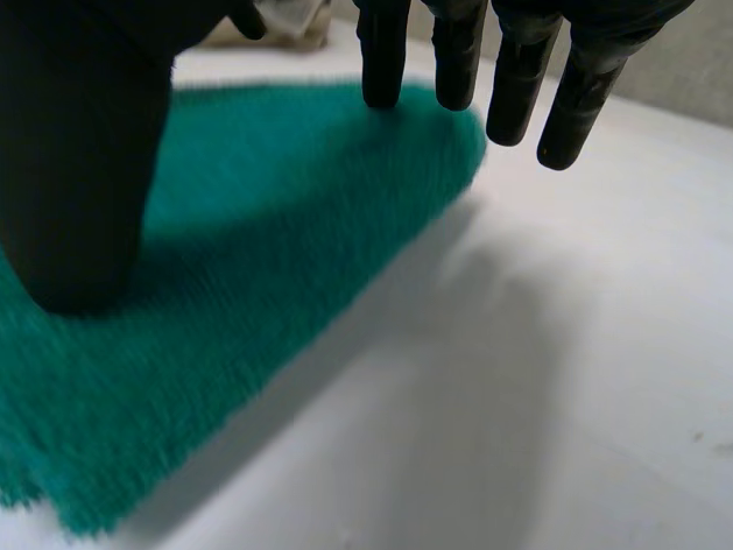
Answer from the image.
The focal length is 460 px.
Tell me if the surface at [552, 319] is nearer to the camera than 99mm. Yes or no?

No.

nearer the camera? the surface at [662, 316] or the surface at [233, 443]

surface at [233, 443]

Calculate the distance from the surface at [590, 515] to the surface at [233, 443]. (in millimetres) Leave out the unit.

94

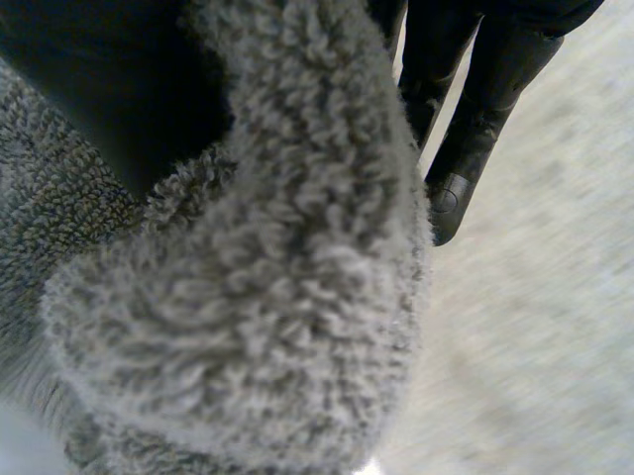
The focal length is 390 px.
Tell me if the surface at [403, 443] is nearer to the camera than 240mm. Yes or no?

No.

Calculate the distance from the surface at [583, 51] to the surface at [403, 443]. (in millimetres) Leave out the unit.

554

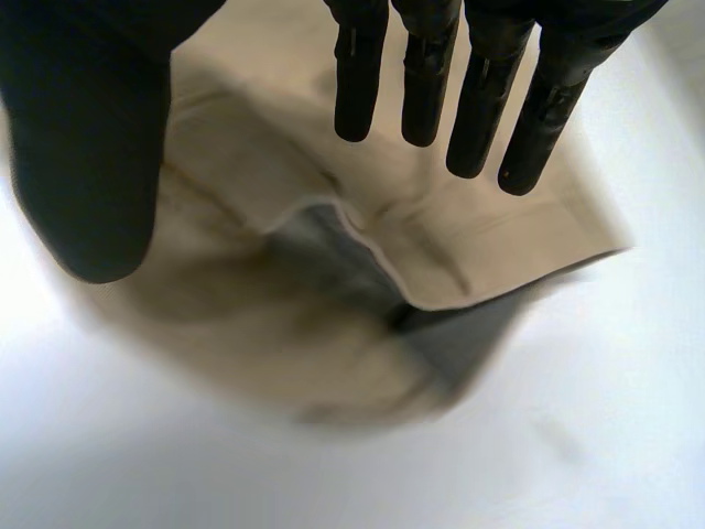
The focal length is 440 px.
Tell me if the surface at [47, 313] is nearer to the camera than 110mm. Yes or no?

No.

Calculate the distance from the surface at [140, 468] to the surface at [581, 397]. (in millimetres) Leave out the unit.

274

